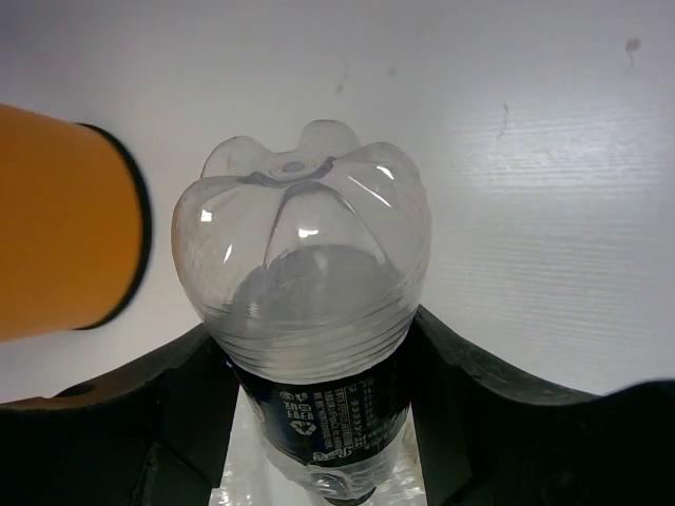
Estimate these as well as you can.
camera-to-surface at (114,258) distance ... 16 inches
camera-to-surface at (157,150) distance ... 16 inches
camera-to-surface at (143,458) distance ... 3 inches
camera-to-surface at (91,258) distance ... 15 inches
camera-to-surface at (148,466) distance ... 3 inches
camera-to-surface at (482,192) distance ... 12 inches
the surface at (58,353) depth ... 19 inches
